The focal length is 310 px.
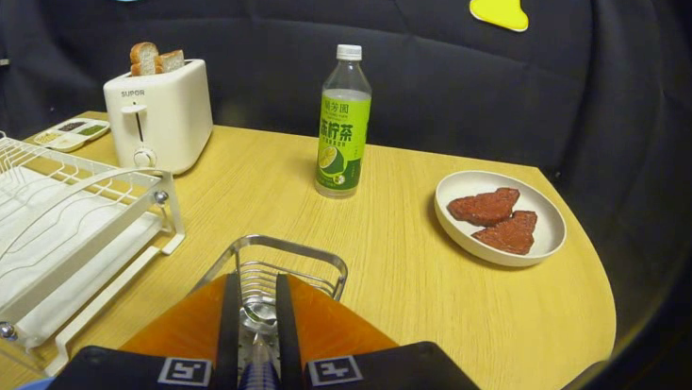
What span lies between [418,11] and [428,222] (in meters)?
0.45

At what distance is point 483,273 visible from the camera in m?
0.31

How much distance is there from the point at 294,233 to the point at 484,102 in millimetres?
528

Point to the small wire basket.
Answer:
(308, 256)

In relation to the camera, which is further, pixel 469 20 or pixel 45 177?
pixel 469 20

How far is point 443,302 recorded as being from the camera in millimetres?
270

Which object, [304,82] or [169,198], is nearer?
[169,198]

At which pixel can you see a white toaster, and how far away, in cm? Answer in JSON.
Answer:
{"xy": [157, 119], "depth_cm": 32.9}

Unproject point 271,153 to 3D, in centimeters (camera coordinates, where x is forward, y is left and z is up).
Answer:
(50.1, 12.4, 7.9)

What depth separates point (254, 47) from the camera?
1.719 ft

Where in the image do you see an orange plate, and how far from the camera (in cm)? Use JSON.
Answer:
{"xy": [172, 334], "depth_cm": 8.3}

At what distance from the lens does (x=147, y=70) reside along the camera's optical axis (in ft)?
1.16

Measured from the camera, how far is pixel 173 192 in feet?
0.86

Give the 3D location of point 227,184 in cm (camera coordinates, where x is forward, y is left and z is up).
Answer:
(40.0, 16.1, 1.4)

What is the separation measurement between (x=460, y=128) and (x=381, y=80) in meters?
0.21

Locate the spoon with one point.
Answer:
[258, 379]

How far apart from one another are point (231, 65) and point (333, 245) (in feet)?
1.55

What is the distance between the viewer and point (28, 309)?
10.6cm

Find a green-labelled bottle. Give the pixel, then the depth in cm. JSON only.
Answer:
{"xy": [344, 129], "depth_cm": 34.8}

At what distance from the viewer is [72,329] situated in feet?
0.48

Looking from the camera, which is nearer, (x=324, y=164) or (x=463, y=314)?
(x=463, y=314)

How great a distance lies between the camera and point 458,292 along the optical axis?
11.08 inches

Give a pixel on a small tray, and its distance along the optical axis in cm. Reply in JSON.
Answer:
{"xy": [72, 133], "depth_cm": 43.1}
